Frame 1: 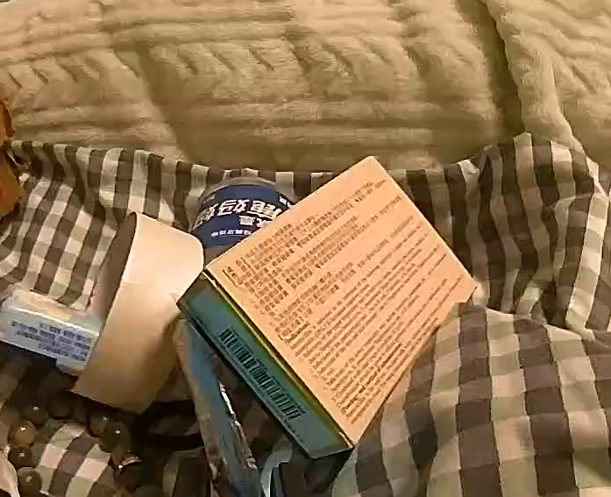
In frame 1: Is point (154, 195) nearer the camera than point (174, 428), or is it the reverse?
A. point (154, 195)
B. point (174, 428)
B
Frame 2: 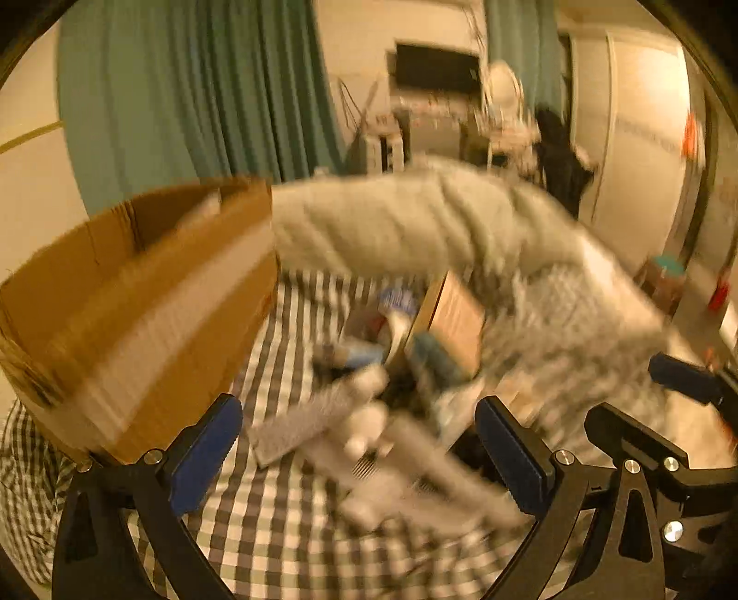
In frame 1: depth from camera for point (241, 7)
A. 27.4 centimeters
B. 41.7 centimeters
A
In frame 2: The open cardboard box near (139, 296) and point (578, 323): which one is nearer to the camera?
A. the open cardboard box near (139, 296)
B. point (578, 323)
A
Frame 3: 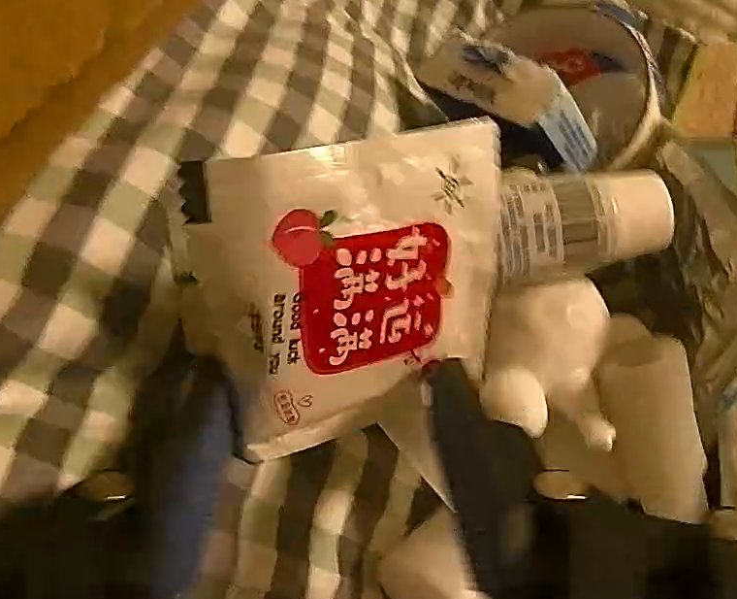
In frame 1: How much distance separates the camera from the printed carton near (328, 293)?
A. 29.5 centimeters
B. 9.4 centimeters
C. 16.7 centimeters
C
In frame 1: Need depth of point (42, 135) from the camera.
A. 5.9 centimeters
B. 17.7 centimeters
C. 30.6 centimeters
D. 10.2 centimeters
C
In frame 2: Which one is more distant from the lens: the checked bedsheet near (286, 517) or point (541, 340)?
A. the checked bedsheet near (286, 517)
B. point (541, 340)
B
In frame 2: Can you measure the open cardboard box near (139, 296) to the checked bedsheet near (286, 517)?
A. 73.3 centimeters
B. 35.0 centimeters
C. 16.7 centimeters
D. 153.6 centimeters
C
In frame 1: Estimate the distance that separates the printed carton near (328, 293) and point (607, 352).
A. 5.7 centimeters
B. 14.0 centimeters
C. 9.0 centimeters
C
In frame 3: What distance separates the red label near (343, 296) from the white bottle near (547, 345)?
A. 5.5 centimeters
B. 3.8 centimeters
A
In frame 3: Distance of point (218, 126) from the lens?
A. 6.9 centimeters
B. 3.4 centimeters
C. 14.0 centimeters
C
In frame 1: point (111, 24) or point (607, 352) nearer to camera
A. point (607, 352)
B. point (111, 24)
A
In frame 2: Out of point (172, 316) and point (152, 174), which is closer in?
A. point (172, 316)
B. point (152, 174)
A
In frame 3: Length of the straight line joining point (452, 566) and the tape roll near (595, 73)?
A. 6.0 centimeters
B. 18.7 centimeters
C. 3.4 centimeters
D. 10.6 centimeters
B
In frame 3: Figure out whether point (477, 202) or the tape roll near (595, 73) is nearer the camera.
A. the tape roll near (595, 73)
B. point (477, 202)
B
